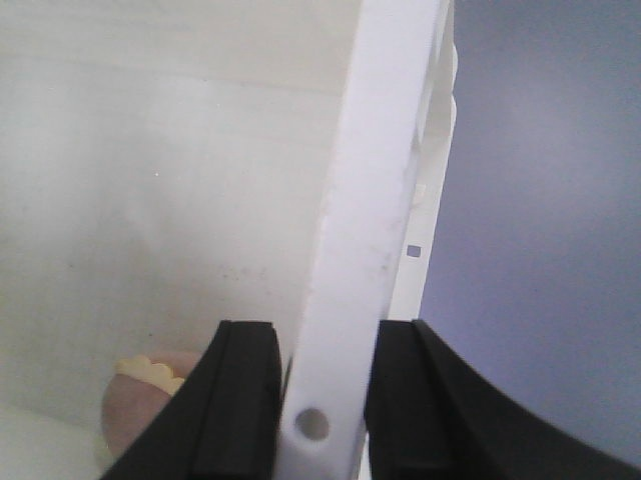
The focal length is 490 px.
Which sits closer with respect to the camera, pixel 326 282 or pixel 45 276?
pixel 326 282

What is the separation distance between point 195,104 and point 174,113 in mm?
17

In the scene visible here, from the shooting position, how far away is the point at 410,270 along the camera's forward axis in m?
0.282

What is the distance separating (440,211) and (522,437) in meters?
0.526

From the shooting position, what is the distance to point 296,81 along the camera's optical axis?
0.339 m

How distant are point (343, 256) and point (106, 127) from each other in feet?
1.094

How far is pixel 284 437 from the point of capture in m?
0.083

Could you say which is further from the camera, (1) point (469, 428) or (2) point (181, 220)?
(2) point (181, 220)

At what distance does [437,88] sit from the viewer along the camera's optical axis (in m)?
0.238

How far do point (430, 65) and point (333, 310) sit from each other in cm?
4.9

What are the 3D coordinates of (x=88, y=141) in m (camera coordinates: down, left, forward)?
(-0.062, 0.173, 0.373)

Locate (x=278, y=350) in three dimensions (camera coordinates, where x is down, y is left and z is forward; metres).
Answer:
(0.028, 0.009, 0.109)

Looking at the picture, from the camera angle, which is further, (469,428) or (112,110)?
(112,110)

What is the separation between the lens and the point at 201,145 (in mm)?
350

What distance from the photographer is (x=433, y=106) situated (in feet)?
0.830

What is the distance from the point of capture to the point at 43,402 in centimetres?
37.5

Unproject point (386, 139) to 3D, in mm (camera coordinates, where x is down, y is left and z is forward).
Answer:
(-15, -12, 90)

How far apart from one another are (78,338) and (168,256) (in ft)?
0.287

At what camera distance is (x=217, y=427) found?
0.075m

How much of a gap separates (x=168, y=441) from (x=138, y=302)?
0.297m

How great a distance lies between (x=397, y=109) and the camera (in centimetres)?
9.1
